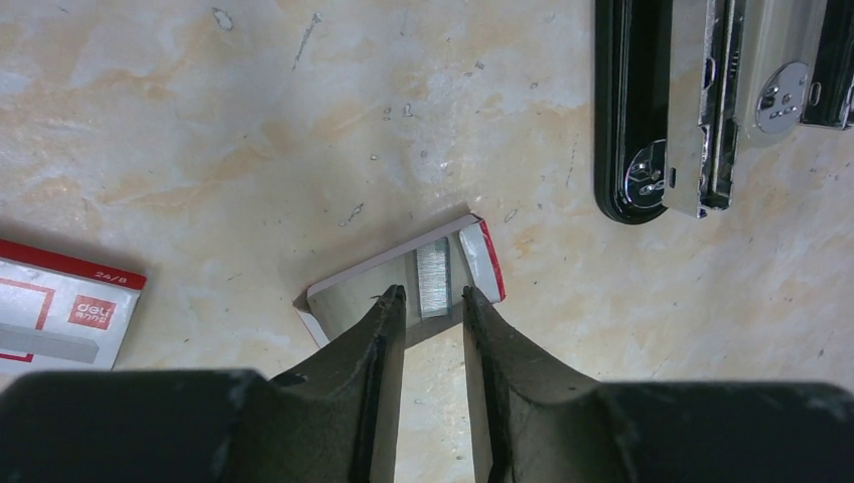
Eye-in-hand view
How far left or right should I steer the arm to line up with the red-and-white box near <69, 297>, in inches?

4.2 inches left

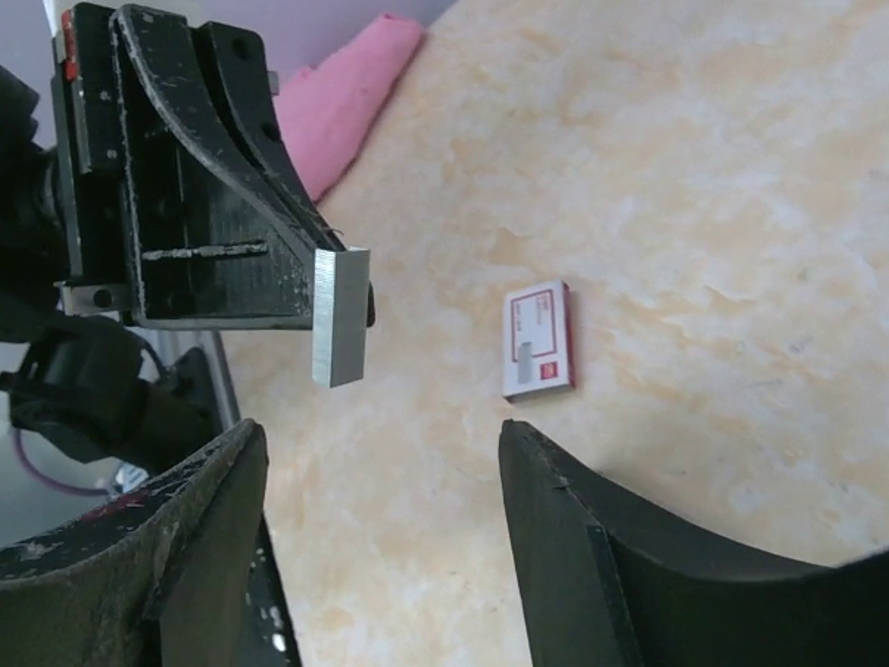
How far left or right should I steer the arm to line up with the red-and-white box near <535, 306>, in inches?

3.2 inches right

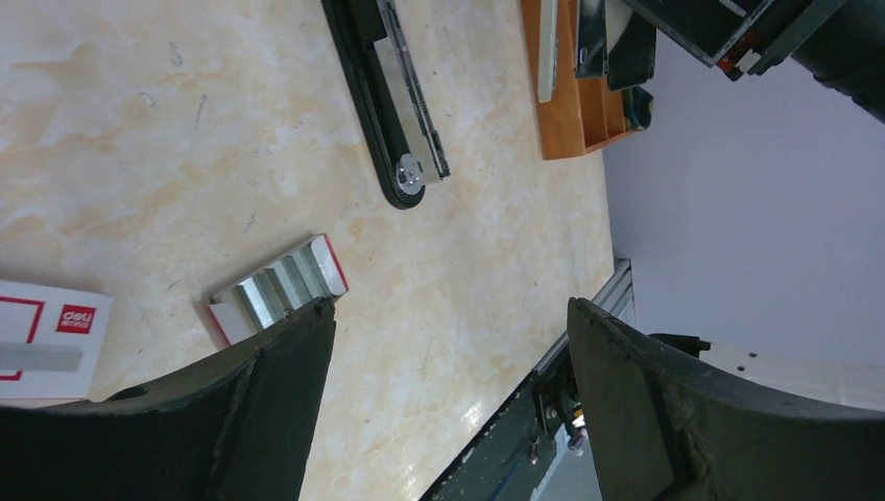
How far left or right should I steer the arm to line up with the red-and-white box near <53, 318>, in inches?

5.5 inches left

